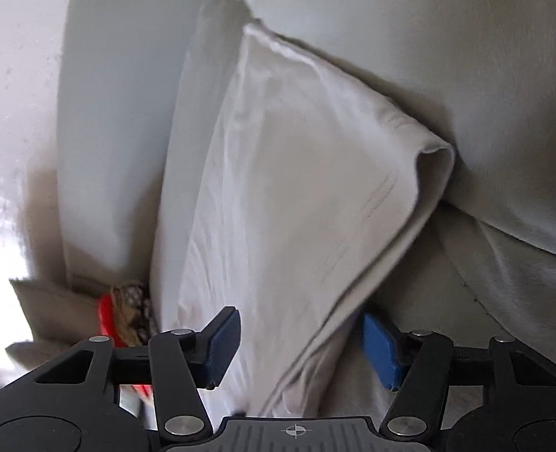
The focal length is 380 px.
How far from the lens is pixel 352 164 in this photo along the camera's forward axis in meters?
0.160

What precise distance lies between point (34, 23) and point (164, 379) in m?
0.753

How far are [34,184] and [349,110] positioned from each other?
87.0 centimetres

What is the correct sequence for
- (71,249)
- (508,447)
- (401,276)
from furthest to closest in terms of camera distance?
(71,249) > (401,276) > (508,447)

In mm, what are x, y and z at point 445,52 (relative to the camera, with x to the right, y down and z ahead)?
(58, -62, 113)

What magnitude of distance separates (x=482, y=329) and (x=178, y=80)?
56.2 centimetres

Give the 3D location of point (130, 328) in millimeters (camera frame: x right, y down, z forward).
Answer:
(-342, 231, 796)

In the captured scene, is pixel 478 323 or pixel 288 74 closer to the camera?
pixel 478 323

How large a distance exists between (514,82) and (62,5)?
0.734 meters

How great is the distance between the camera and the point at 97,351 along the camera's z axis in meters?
0.079

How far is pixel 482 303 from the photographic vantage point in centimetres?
11.4

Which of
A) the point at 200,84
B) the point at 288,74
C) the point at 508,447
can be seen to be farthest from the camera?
the point at 200,84

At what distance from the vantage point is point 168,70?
54.0 centimetres

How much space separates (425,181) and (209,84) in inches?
13.39

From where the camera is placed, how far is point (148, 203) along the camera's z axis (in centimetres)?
71.4

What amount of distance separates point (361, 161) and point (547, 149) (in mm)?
80

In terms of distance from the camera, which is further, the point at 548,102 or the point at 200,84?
the point at 200,84

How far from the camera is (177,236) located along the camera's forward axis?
522 mm

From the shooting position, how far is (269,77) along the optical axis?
24.6cm

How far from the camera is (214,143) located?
0.369 meters

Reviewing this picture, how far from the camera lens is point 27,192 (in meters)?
0.777

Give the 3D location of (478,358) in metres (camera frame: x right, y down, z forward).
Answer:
(0.047, 0.031, 0.076)
